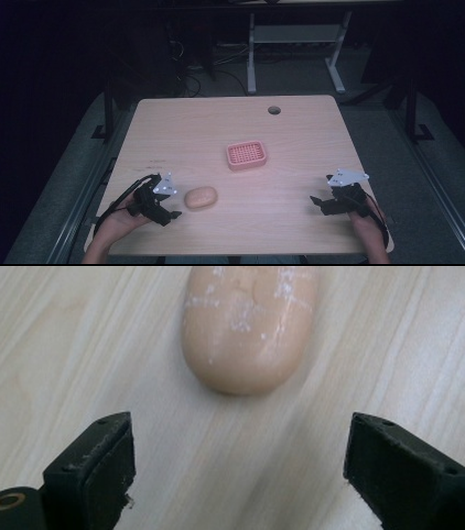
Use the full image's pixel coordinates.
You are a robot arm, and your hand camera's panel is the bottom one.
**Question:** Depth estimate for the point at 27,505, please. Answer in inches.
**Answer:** 2.3 inches

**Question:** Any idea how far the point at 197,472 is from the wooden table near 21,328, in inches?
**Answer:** 5.0 inches

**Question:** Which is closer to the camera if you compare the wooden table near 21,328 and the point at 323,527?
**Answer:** the point at 323,527

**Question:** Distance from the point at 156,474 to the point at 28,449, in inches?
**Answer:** 2.7 inches

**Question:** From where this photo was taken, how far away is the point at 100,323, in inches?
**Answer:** 6.3 inches

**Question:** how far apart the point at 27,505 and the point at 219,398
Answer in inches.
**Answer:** 3.9 inches

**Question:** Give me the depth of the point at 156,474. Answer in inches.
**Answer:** 5.6 inches

